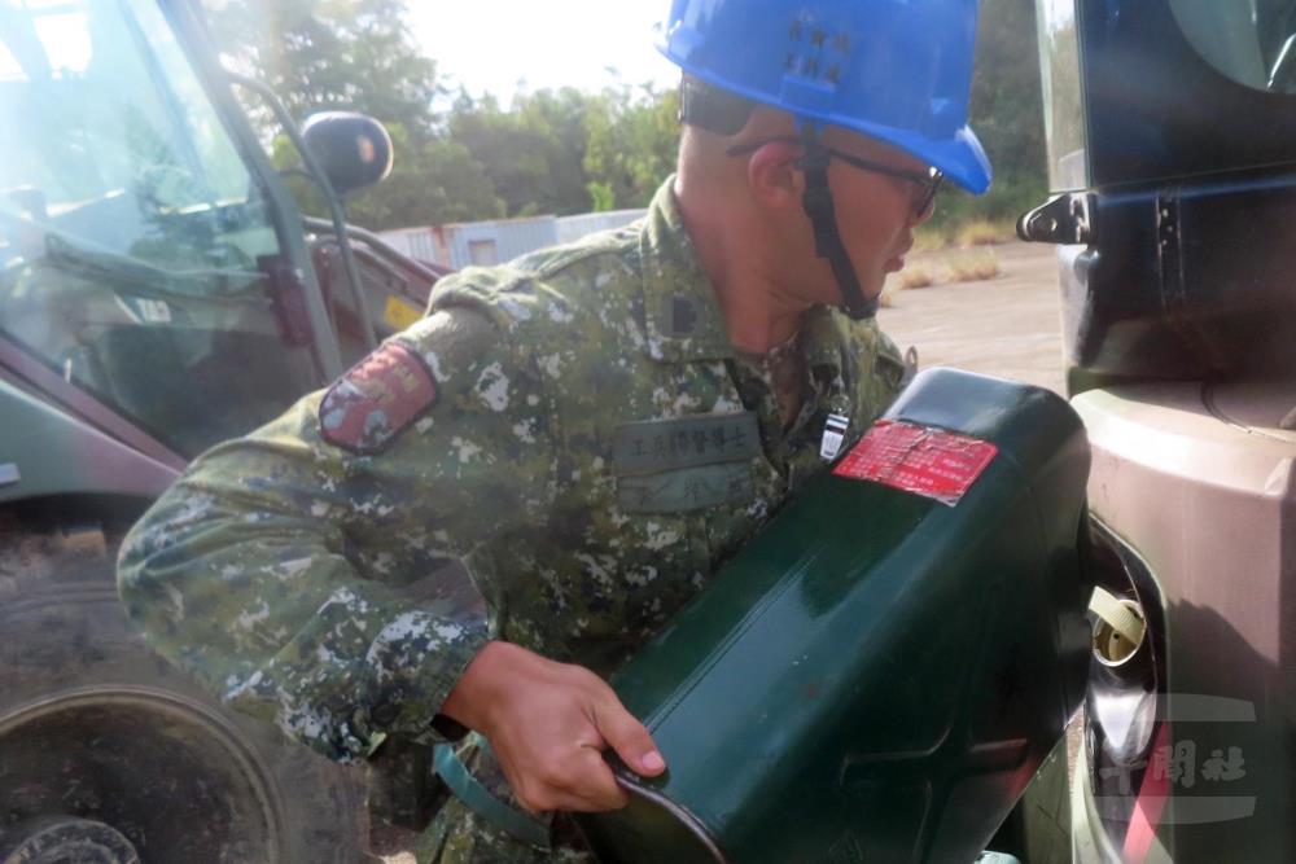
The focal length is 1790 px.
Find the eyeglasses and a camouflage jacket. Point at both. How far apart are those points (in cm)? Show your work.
Eyeglasses: pixel (853, 161), depth: about 108.4 cm
Camouflage jacket: pixel (489, 479), depth: about 105.8 cm
Gap across the image: about 29.1 cm
Depth gap = 108.4 - 105.8 = 2.6 cm
Distance = sqrt(gap across the image^2 + depth gap^2) = sqrt(29.1^2 + 2.6^2) = 29.2 cm
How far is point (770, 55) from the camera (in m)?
1.064
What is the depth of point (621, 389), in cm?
111.1
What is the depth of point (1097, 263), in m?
1.106
